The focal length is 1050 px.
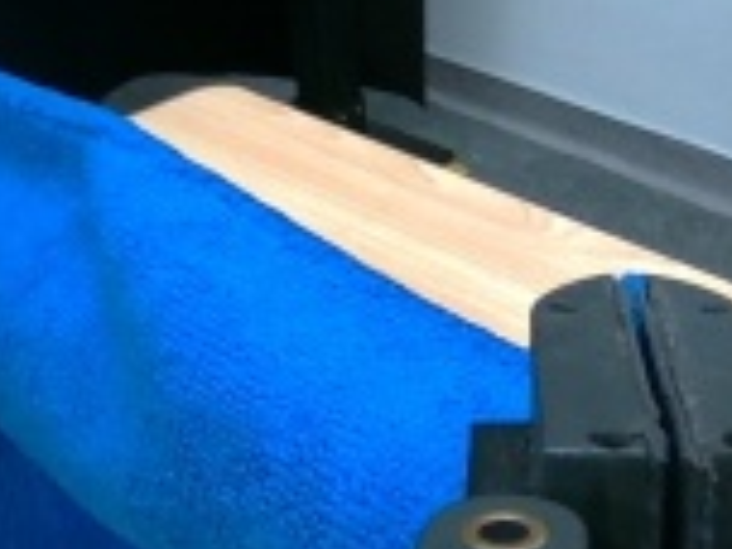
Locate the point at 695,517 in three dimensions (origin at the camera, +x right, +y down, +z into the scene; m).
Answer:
(0.025, 0.018, 0.075)

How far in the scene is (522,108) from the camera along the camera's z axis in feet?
6.36

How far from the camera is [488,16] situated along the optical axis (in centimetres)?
192.1

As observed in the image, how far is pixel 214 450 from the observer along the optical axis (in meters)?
0.12

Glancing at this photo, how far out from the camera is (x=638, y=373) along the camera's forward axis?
0.09 meters

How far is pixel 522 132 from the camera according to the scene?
76.53 inches

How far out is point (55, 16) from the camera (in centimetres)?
147.6

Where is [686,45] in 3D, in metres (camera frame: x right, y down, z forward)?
(0.517, -0.369, 1.633)

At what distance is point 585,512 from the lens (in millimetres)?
77

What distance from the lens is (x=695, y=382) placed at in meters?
0.08

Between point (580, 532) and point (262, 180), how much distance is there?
22.73 inches

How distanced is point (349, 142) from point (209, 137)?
89 mm

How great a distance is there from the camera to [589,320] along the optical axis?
0.10m

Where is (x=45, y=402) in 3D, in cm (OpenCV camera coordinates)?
(-4.9, 2.0, 17.3)

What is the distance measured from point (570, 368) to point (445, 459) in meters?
0.03
